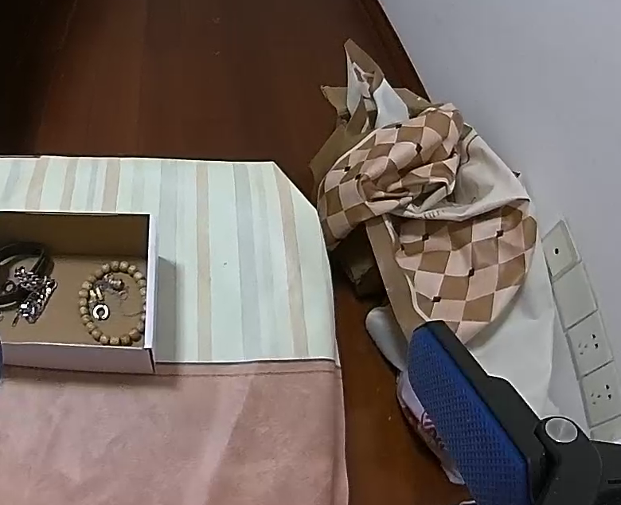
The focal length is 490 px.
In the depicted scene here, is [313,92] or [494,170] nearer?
[494,170]

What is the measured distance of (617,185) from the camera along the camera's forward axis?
2.142 ft

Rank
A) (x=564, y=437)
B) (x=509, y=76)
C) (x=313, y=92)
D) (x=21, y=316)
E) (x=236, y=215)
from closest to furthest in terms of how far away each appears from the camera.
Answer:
(x=564, y=437), (x=21, y=316), (x=236, y=215), (x=509, y=76), (x=313, y=92)

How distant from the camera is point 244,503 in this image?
1.177 feet

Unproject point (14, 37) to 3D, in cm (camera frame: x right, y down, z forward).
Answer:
(-85.3, -62.3, 114.6)

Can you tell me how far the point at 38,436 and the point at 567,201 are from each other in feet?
2.711

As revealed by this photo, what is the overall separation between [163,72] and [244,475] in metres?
1.100

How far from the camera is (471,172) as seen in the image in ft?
2.858

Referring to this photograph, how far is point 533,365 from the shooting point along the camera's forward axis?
76.1 centimetres

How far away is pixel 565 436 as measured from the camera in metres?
0.080

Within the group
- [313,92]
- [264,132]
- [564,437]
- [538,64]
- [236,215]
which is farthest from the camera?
[313,92]

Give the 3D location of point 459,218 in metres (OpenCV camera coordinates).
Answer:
(0.253, -0.050, 0.800)

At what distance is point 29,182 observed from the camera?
45.2cm

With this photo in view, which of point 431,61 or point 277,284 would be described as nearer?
point 277,284

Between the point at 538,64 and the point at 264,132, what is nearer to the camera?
the point at 538,64

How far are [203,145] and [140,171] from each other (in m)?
0.632

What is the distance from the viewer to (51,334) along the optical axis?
0.384m

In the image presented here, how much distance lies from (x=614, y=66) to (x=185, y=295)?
2.283 ft

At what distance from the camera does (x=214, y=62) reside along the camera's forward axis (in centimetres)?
125.3

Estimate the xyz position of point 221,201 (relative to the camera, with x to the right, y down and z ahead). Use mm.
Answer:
(-90, -52, 490)

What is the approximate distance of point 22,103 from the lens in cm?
103.5

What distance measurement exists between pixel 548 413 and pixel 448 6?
91.4 cm

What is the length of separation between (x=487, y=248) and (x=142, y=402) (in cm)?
61.3
